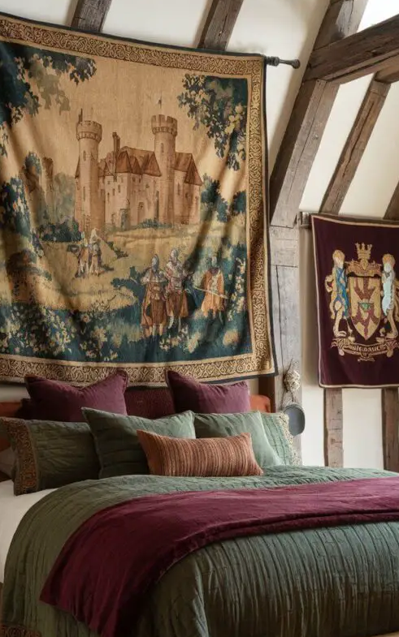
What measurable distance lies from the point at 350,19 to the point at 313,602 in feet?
11.0

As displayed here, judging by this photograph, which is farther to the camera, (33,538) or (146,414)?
(146,414)

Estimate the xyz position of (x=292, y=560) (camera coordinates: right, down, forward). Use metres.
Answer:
(0.27, 0.70, 2.63)

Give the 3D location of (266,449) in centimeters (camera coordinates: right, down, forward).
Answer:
(31, 60, 416)

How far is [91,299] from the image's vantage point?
443 cm

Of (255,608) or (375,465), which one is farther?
(375,465)

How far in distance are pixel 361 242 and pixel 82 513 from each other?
307cm

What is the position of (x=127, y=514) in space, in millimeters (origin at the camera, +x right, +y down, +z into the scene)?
(-221, 604, 2784)

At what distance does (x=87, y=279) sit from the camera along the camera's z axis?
4420 millimetres

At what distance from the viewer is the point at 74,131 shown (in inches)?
173

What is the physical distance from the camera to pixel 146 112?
4606 millimetres

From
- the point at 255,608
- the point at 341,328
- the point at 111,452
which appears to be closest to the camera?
the point at 255,608

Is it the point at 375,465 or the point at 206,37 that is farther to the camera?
the point at 375,465

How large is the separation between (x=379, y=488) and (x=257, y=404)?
1679 millimetres

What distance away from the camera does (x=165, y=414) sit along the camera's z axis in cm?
451

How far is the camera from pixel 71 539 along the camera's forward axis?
9.36 feet

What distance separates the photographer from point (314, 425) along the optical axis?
17.5 ft

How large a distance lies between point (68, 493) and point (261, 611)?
37.8 inches

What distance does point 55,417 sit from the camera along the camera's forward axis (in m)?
3.95

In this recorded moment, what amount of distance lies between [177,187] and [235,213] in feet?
1.24

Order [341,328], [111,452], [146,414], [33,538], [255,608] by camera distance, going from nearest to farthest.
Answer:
1. [255,608]
2. [33,538]
3. [111,452]
4. [146,414]
5. [341,328]

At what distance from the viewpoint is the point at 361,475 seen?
3.74m

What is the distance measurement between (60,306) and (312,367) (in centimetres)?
167
